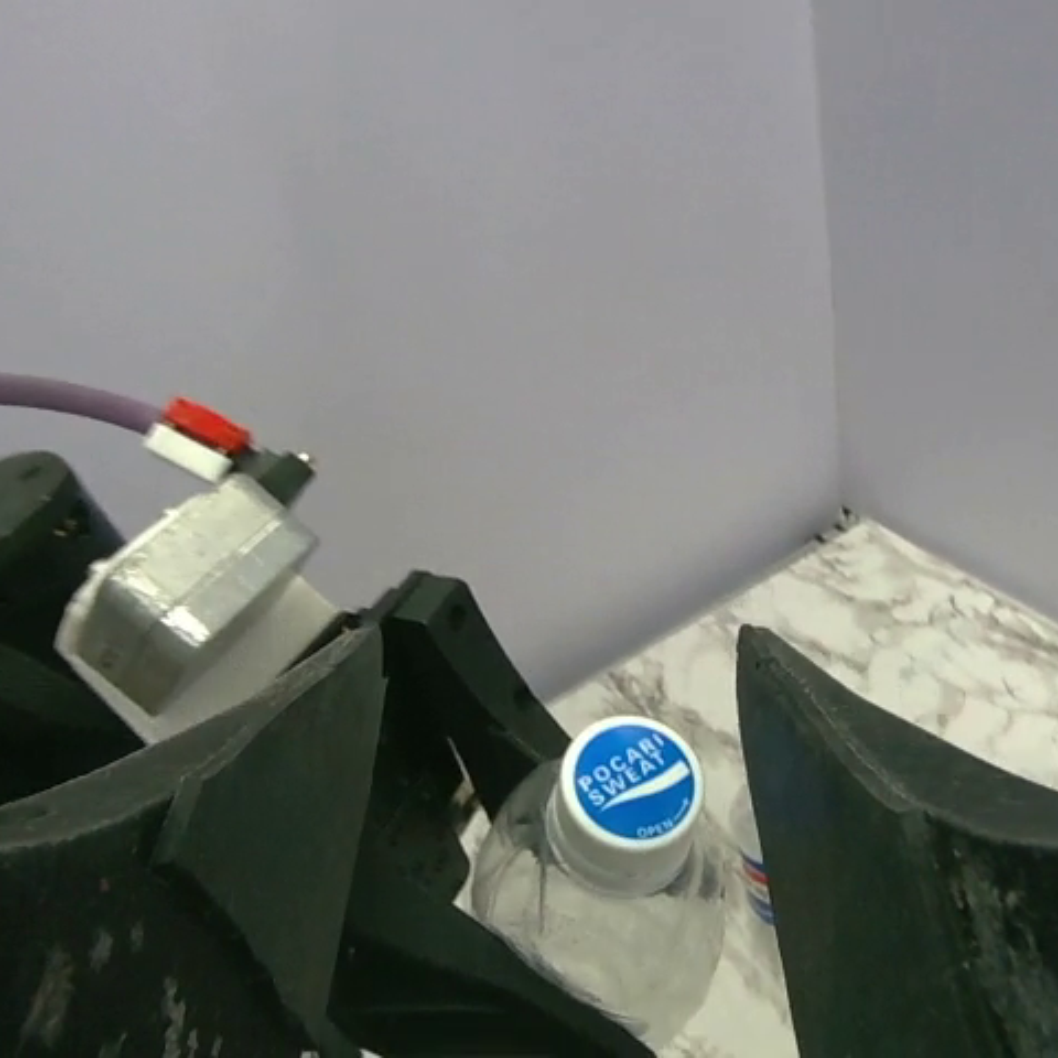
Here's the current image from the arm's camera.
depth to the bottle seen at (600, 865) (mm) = 173
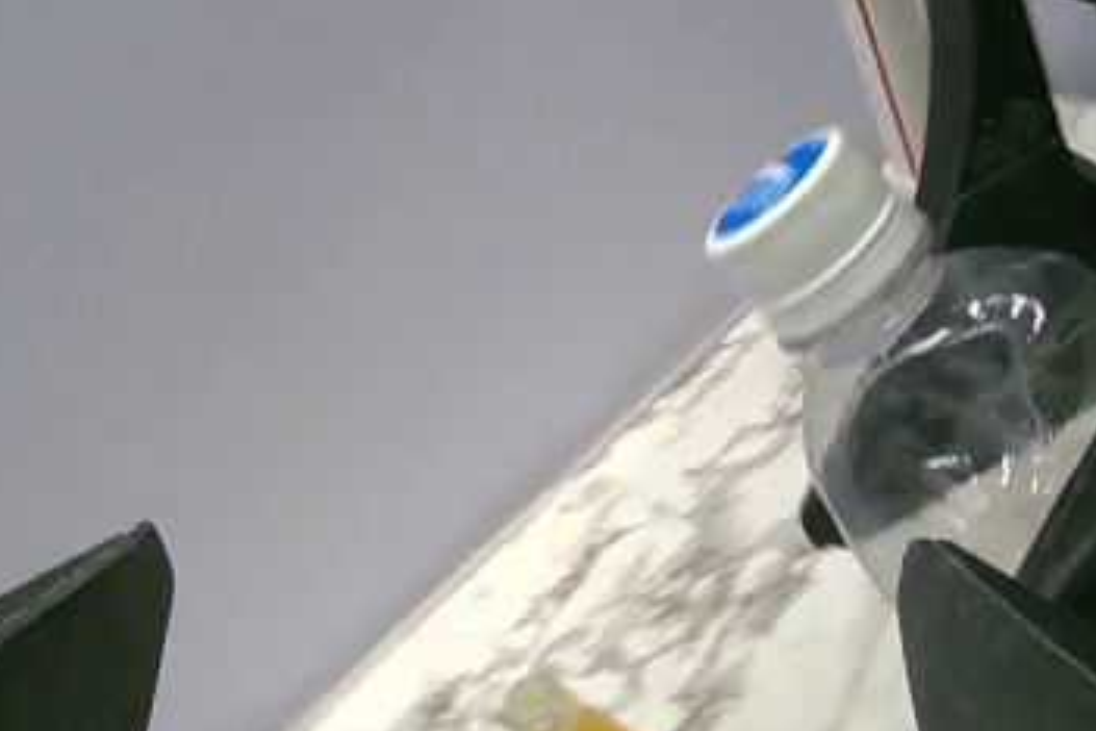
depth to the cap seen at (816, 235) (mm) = 200
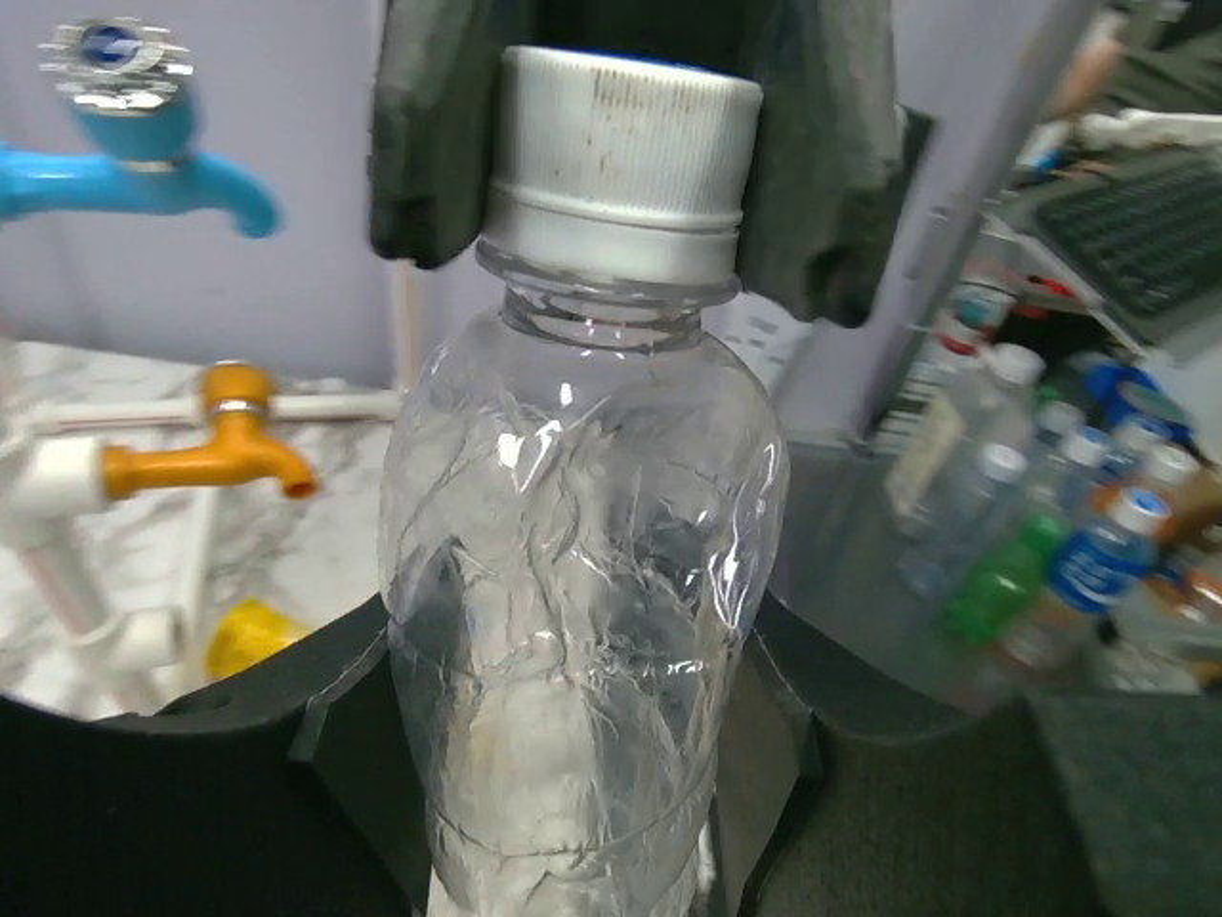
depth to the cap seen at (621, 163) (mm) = 74
